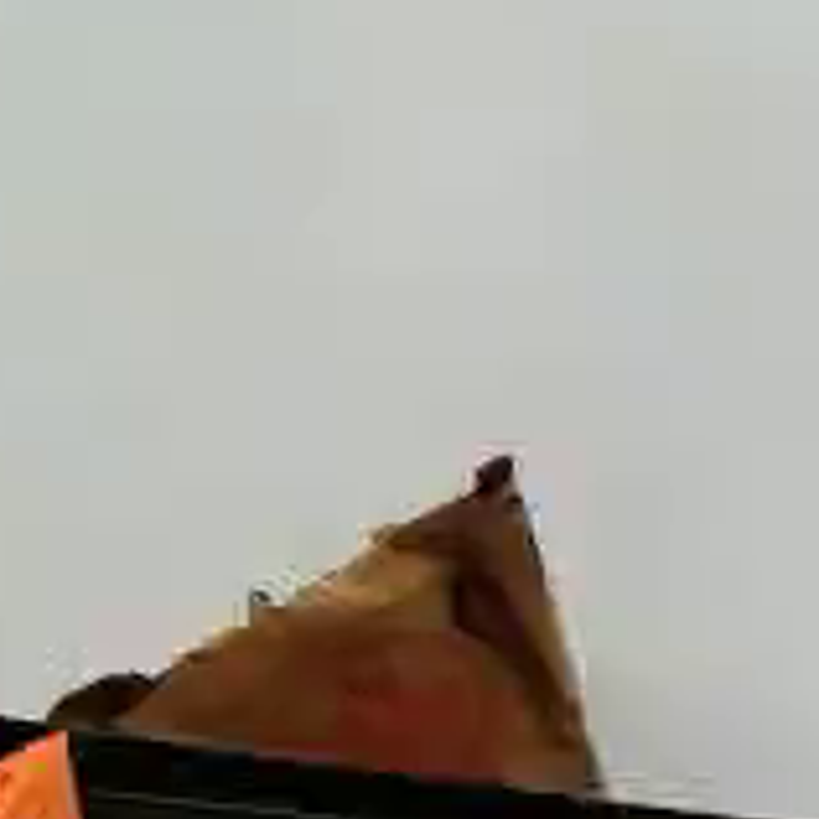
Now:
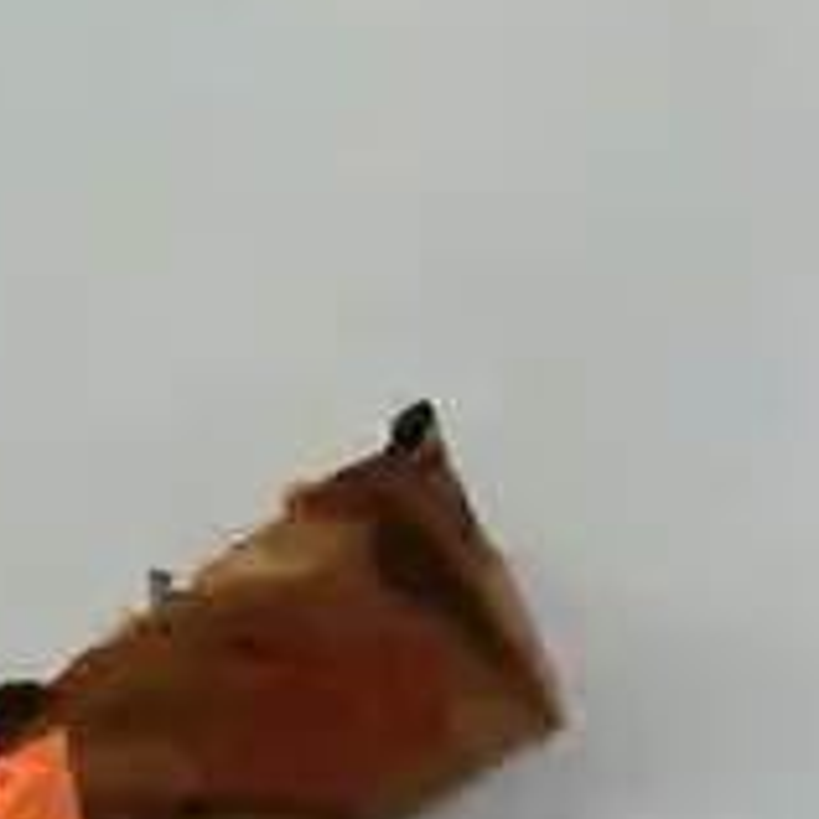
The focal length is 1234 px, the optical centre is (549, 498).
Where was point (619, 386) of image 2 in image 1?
[668, 495]
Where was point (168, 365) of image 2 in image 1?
[258, 458]
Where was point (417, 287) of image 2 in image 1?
[488, 402]
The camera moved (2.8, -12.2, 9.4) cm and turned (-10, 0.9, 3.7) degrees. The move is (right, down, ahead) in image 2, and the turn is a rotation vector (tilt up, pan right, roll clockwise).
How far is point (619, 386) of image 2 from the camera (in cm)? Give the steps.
Same point in image 1: (668, 495)
Lens distortion: small
Without the rotation = (668, 495) rotated by (10, -0.9, -3.7) degrees = (643, 270)
Disparity in y = 270 - 386 = -116 px
Pixels from centre = 270 - 498 = -228 px
Depth = (focal length · move down - pixels from centre · move ahead) / disparity = (1234 · (-12.2) - (-228) · 9.4) / (-116) = (-15054.8 - (-2143.2)) / (-116) = -12911.6 / (-116) = 111.3 cm
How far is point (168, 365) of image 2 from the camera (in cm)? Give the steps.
Same point in image 1: (258, 458)
Lens distortion: small
Without the rotation = (258, 458) rotated by (10, -0.9, -3.7) degrees = (222, 259)
Disparity in y = 259 - 365 = -106 px
Pixels from centre = 259 - 498 = -239 px
Depth = (focal length · move down - pixels from centre · move ahead) / disparity = (1234 · (-12.2) - (-239) · 9.4) / (-106) = (-15054.8 - (-2246.6)) / (-106) = -12808.2 / (-106) = 120.8 cm
